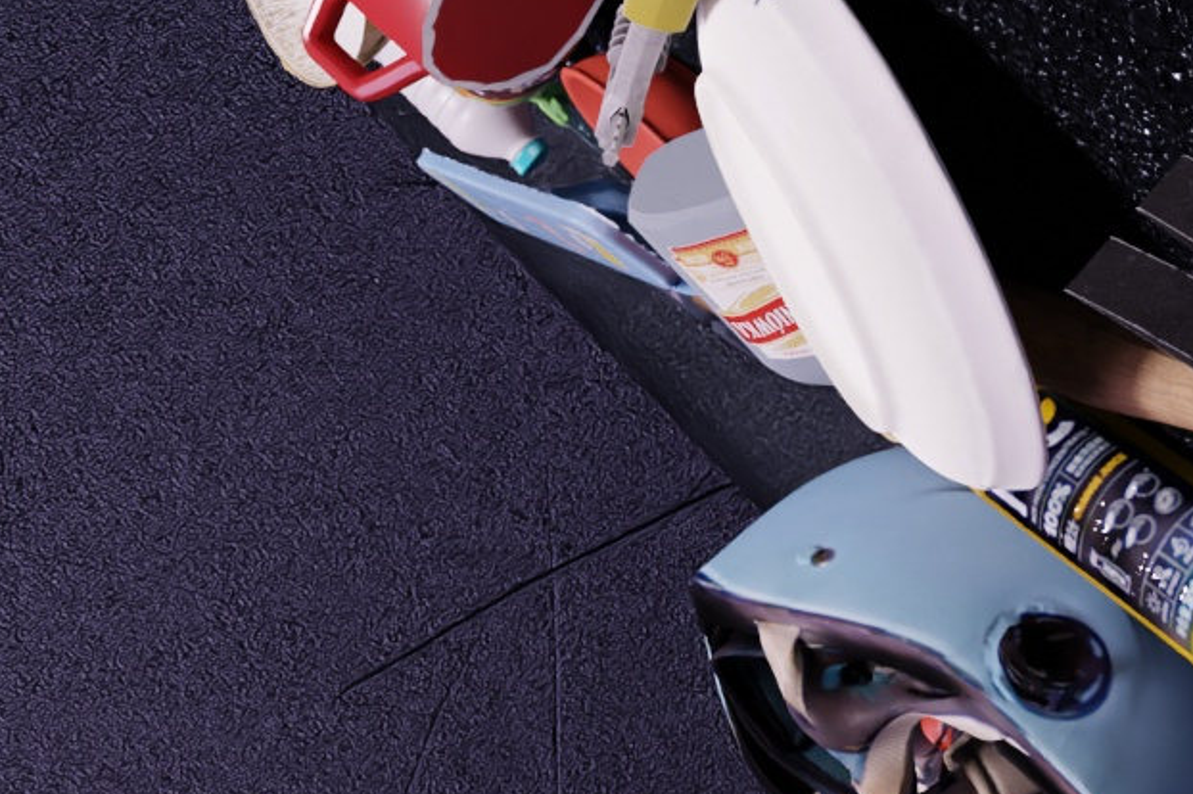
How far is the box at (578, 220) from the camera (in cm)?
87.8
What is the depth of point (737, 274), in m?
0.654
